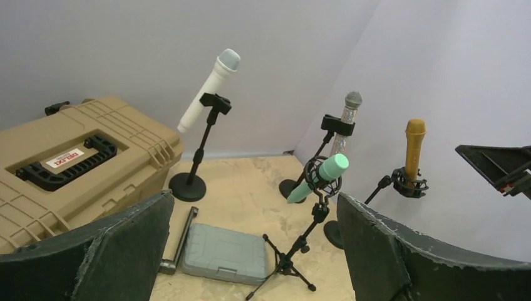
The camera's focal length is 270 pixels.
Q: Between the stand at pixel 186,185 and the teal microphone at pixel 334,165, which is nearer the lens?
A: The teal microphone
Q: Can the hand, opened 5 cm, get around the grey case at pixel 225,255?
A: No
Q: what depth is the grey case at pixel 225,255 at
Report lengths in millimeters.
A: 630 mm
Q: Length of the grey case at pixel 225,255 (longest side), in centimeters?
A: 19.7 cm
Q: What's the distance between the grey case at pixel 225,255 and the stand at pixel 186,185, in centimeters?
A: 25.9 cm
